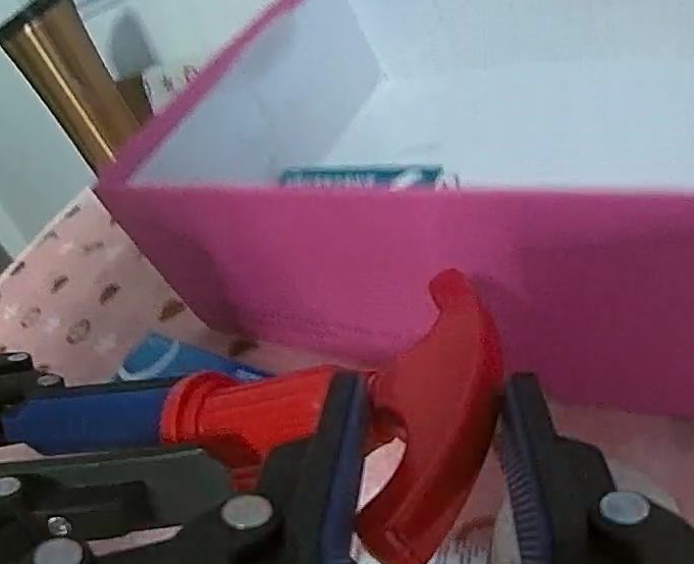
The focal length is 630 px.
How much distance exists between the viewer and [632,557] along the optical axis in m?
0.067

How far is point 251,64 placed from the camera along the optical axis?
14.21 inches

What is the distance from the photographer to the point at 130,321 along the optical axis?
39.1 centimetres

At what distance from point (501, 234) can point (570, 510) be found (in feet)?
0.319

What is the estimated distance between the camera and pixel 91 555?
75 mm

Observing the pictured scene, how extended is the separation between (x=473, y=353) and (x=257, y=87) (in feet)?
0.944

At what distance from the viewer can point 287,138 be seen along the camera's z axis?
392 mm

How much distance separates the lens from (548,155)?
317mm

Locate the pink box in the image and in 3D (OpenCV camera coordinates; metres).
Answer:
(508, 289), at (0.048, 0.002, 0.183)

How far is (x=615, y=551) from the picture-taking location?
0.231ft

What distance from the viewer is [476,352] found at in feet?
0.408

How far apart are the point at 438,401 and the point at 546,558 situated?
0.049 m

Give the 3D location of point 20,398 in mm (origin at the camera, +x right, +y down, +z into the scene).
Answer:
(-95, 35, 163)

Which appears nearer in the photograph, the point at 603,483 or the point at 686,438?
the point at 603,483

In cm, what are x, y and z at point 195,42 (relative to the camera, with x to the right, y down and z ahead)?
(-16.0, -23.8, 59.2)

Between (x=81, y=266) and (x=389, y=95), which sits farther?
(x=81, y=266)

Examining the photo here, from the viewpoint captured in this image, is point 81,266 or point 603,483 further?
point 81,266

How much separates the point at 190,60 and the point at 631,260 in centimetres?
53.2
